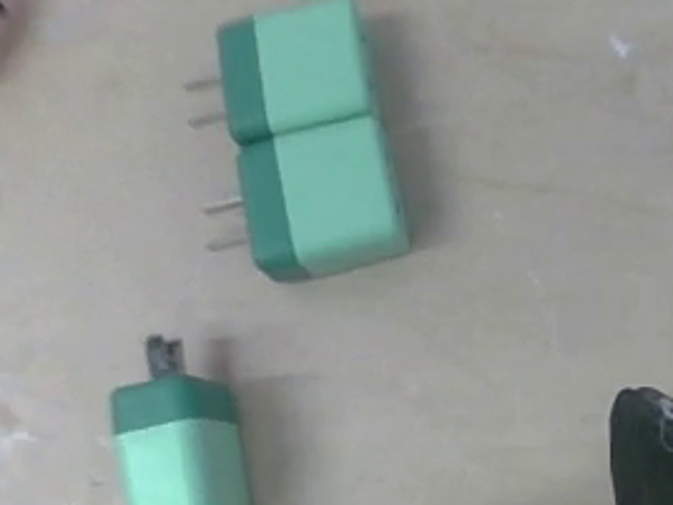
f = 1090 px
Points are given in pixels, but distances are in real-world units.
I want to know how far point (164, 224) is from point (656, 159).
15.9 cm
In three-dimensional space, how far apart are point (23, 473) and point (516, 473)?
16.2 cm
what is distance of point (372, 8) to the camera
36.8 cm
